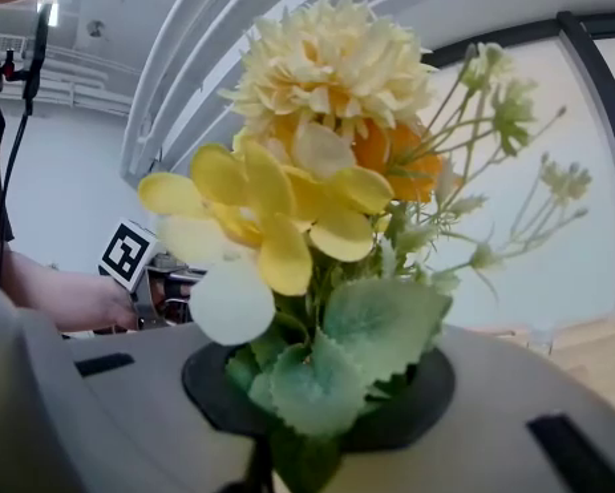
which is deeper the spot at [234, 28] or the spot at [153, 69]
Reply in plain English. Checking the spot at [234, 28] against the spot at [153, 69], the farther from the camera turns out to be the spot at [153, 69].
Could you check if the spot at [157, 75] is closer to the camera than 50 cm? no
Which is nearest the camera out of the spot at [191, 79] and the spot at [462, 136]? Reply in plain English. Between the spot at [191, 79] and the spot at [462, 136], the one closer to the camera is the spot at [462, 136].
Along the viewing direction, how far away is the spot at [237, 48]? Reply in plain English. In camera coordinates, the spot at [237, 48] has a depth of 67.9 cm.
From the camera, how far is the spot at [493, 282]? Reply in plain English. From the lens, the spot at [493, 282] is about 64.6 cm away.
So how far is the spot at [462, 136] from the spot at [153, 69]? Reply in plain English. A string stretched from the spot at [462, 136] to the spot at [153, 69] would measure 155.3 cm.
Straight-line distance, the spot at [157, 75] to the spot at [237, 48]? Reply in plain English. Straight-line distance, the spot at [157, 75] to the spot at [237, 48]: 47.5 cm.
